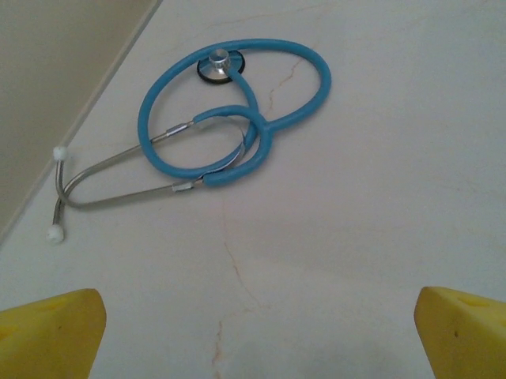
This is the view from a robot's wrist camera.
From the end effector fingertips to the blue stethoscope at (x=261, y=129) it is 160 mm.
